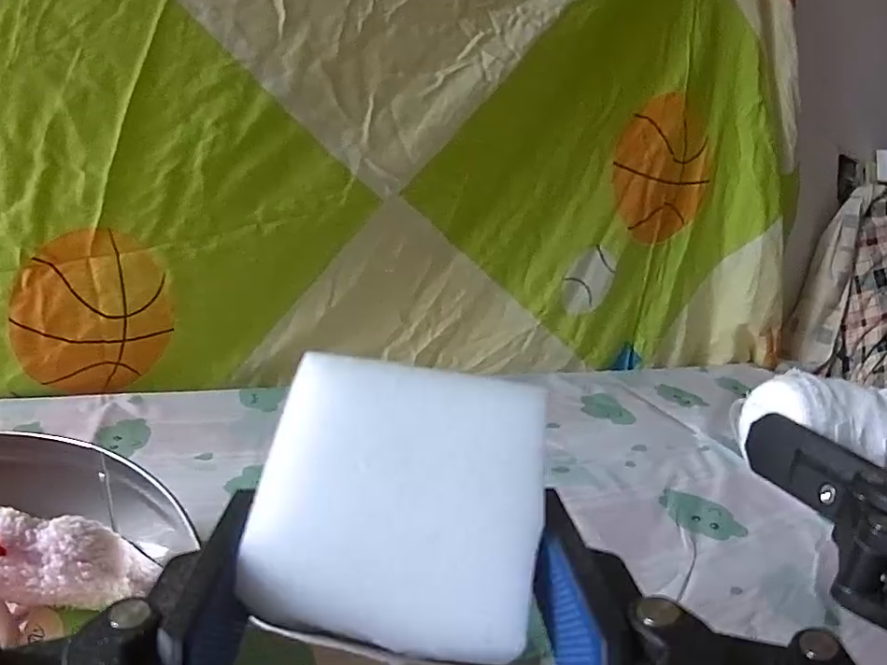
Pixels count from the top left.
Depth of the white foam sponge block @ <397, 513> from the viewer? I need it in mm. 100
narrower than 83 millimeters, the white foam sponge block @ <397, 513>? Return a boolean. True
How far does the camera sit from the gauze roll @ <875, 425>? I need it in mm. 136
